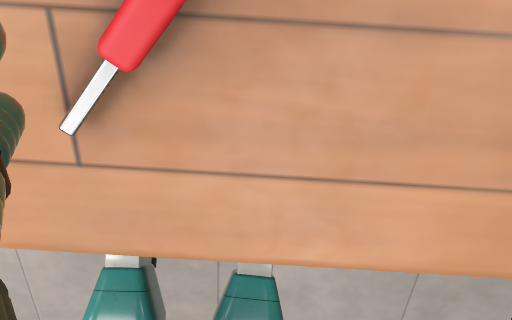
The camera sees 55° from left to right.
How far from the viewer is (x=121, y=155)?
0.240 meters

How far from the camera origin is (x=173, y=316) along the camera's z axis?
161.0 centimetres

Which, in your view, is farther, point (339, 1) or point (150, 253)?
point (150, 253)

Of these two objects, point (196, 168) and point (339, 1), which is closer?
point (339, 1)

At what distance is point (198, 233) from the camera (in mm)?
270

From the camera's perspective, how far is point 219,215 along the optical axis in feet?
0.857

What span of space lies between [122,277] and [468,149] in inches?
23.58

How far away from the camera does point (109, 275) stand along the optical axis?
721 mm

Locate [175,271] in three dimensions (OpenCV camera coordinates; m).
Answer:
(-0.245, 0.339, 1.480)

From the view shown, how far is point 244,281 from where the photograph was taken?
2.366ft

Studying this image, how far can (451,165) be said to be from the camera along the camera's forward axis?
0.778 ft

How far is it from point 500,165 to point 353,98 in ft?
0.272

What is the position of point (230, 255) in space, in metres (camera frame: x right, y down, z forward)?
(-0.015, 0.055, 0.280)

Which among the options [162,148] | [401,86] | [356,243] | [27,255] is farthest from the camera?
[27,255]

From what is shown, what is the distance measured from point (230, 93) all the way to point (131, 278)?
1.861 ft

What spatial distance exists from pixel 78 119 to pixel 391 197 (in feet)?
0.513

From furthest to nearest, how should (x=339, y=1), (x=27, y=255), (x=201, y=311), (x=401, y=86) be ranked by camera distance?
1. (x=201, y=311)
2. (x=27, y=255)
3. (x=401, y=86)
4. (x=339, y=1)

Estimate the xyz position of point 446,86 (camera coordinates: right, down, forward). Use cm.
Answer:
(8.3, -3.2, 21.3)

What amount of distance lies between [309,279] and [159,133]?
1322mm

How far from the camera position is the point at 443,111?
0.220m

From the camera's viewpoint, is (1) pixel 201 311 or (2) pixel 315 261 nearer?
(2) pixel 315 261

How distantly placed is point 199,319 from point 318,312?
1.290ft

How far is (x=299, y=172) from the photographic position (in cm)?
24.3
